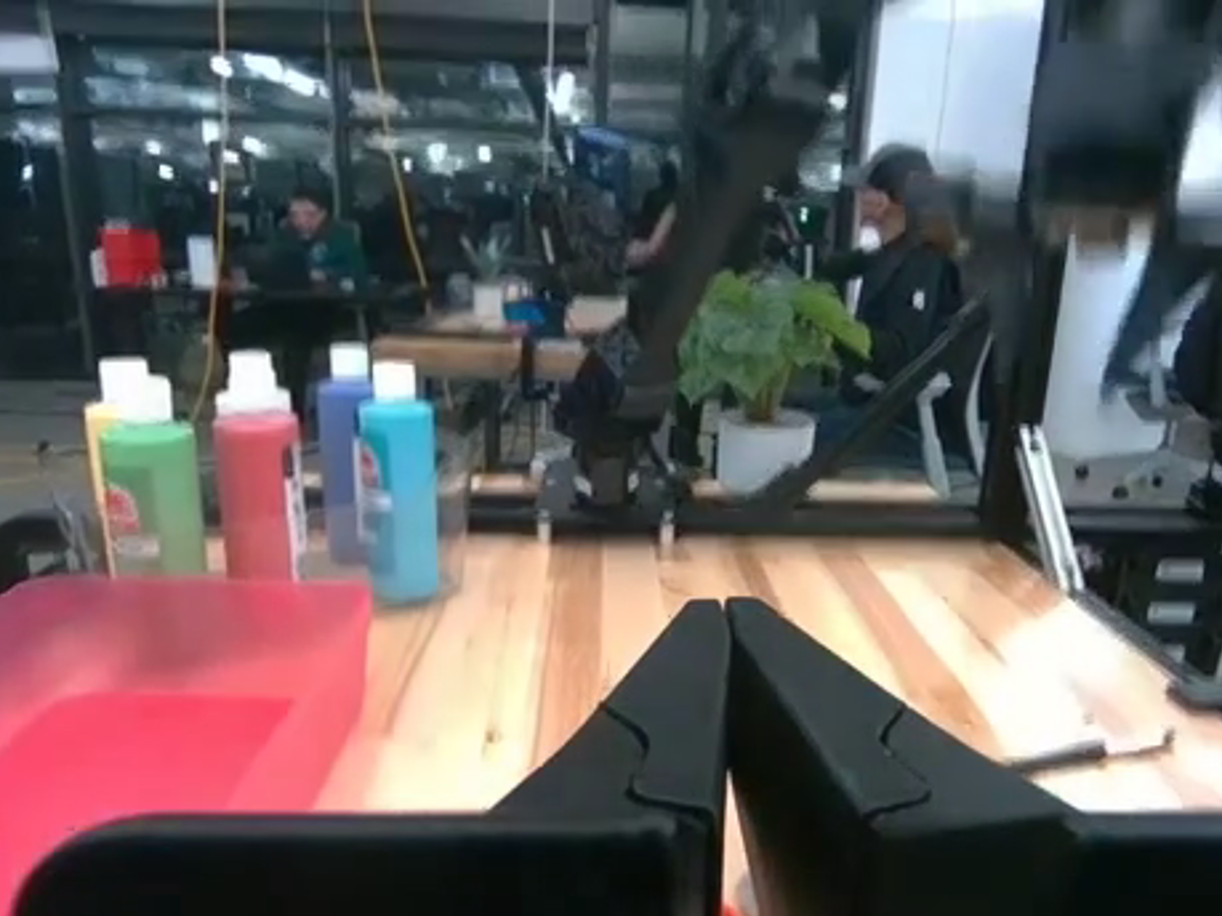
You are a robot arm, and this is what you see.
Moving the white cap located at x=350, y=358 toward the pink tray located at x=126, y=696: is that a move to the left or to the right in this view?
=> left
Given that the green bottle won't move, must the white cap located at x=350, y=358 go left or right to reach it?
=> left
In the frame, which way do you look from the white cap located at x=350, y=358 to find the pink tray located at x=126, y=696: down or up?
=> down
